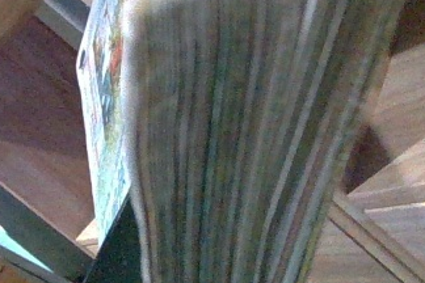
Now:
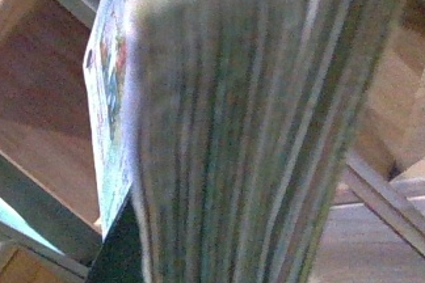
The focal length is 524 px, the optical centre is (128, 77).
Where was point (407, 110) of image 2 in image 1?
[365, 126]
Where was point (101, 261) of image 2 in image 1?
on the gripper
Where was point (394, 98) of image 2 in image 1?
hidden
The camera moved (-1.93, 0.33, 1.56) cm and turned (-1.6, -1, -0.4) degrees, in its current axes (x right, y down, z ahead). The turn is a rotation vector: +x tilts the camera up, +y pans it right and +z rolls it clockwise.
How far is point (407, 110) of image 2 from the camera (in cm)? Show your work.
Same point in image 1: (365, 126)
Lens distortion: small
With the camera's turn undone = (365, 126) rotated by (1.6, 1, 0.4) degrees = (375, 113)
Shift in x = 375 - 407 = -32 px
Pixels from centre = 375 - 128 = 247 px
Depth = (focal length · move right - pixels from centre · move ahead) / shift = (524 · (-1.93) - 247 · 1.56) / (-32) = (-1011.32 - 385.32) / (-32) = -1396.64 / (-32) = 43.6 cm
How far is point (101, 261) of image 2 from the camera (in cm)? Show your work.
Same point in image 1: it moves with the camera, so can't triangulate
Depth by eye ≈ 7.5 cm
